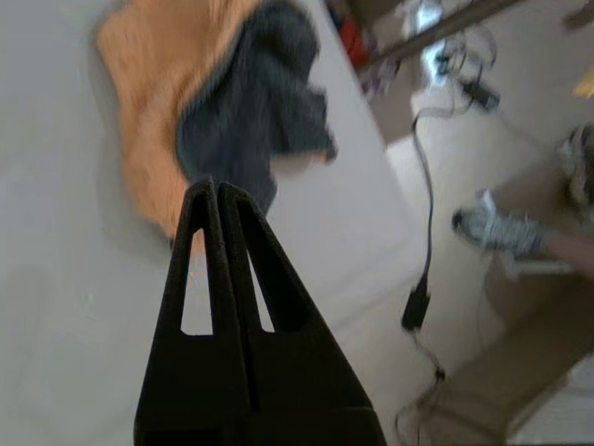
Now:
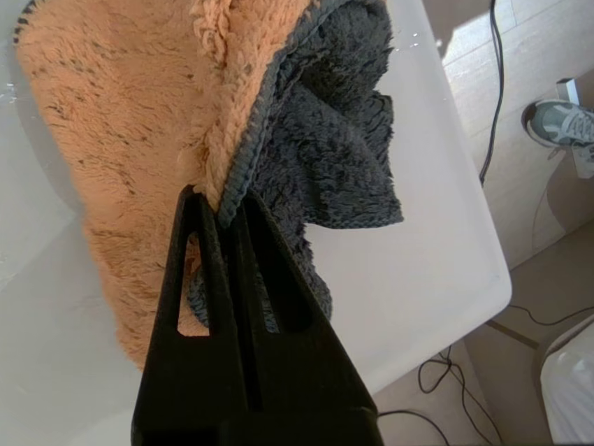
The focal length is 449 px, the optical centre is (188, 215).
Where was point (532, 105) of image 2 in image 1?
[458, 212]
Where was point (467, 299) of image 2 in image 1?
[397, 248]
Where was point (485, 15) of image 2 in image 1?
[410, 136]
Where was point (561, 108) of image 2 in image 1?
[482, 213]
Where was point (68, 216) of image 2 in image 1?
[114, 148]
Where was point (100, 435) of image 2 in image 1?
[121, 331]
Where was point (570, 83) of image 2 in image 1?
[486, 194]
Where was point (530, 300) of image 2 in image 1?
[485, 392]
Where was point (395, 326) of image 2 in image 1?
[347, 262]
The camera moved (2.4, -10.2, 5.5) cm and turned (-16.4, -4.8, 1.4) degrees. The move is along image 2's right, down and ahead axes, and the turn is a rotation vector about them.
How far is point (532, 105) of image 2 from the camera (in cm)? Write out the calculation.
In image 1: (458, 212)
Lens distortion: too large to triangulate
Depth ≈ 104.2 cm
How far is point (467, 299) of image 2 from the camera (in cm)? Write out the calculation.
In image 1: (397, 248)
Lens distortion: small
Corrected for the turn = (397, 248) rotated by (16.4, 4.8, -1.4) degrees = (450, 110)
Disparity in y = 110 - 299 = -189 px
Pixels from centre = 110 - 215 = -105 px
Depth = (focal length * move down - pixels from centre * move ahead) / disparity = (449 * (-10.2) - (-105) * 5.5) / (-189) = (-4579.8 - (-577.5)) / (-189) = -4002.3 / (-189) = 21.2 cm
